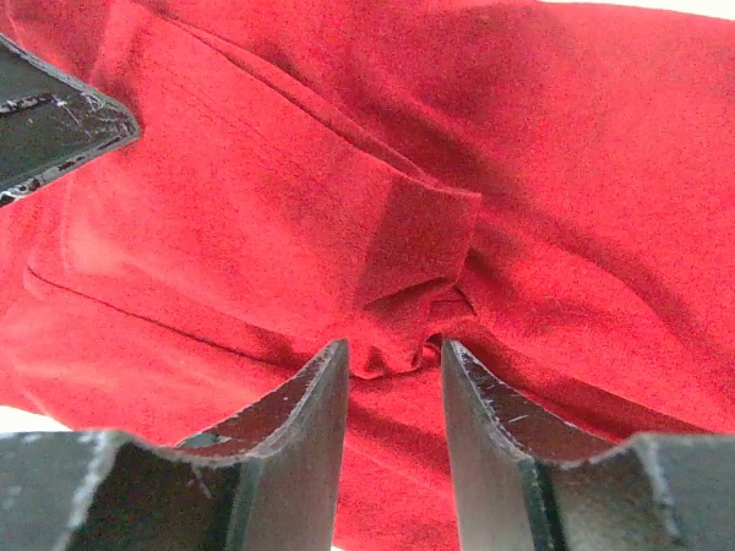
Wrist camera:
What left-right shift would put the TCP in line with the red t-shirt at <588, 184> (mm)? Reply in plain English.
My estimate is 67 mm right.
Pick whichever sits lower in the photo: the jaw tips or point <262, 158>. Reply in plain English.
The jaw tips are lower in the photo.
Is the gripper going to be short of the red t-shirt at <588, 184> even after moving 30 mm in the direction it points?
yes
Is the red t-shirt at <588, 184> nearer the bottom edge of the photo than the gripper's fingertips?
No.
